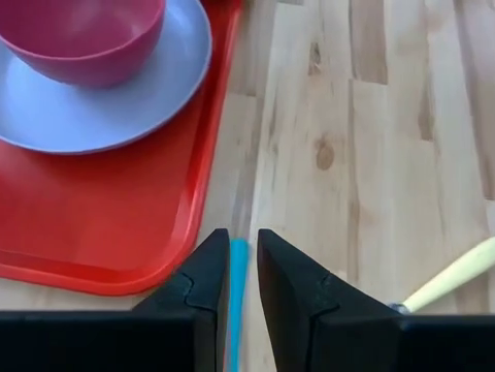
Distance from the claw tips to the handle at (488,252) is estimated at 28.4 cm.
To bring the tool in line with the round lavender plate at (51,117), nudge it left.
Relative to the end effector, the red tray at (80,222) falls on the left.
